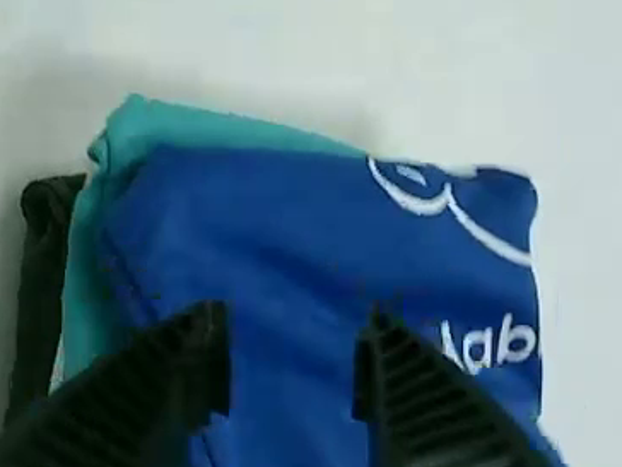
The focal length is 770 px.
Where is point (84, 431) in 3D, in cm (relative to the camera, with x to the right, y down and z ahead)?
(-2.9, 2.5, 9.8)

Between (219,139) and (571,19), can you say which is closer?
(219,139)

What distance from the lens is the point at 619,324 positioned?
13.47 inches

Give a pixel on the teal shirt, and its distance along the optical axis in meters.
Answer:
[166,127], 0.214 meters

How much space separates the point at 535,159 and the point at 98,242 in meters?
0.202

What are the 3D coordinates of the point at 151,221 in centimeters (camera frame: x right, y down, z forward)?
(-4.1, -0.3, 19.4)

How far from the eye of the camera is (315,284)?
21.3 centimetres

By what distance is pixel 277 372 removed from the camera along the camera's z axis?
0.207 meters

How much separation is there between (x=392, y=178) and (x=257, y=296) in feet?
0.181

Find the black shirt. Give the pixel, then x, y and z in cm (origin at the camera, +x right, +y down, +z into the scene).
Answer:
(36, 286), at (-8.7, 1.7, 24.1)

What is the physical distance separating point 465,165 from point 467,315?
9.9cm

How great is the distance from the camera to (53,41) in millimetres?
264

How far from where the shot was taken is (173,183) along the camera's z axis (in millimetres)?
197

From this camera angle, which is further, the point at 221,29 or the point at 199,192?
the point at 221,29

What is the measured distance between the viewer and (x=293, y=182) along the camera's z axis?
21.0 cm

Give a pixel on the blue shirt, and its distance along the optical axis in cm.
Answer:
(291,235), 20.8 cm

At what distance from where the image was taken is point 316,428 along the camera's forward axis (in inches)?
8.10

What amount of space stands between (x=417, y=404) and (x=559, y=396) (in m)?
0.246

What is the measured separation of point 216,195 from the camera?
0.656ft

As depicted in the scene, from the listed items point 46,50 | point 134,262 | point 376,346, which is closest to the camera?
point 376,346
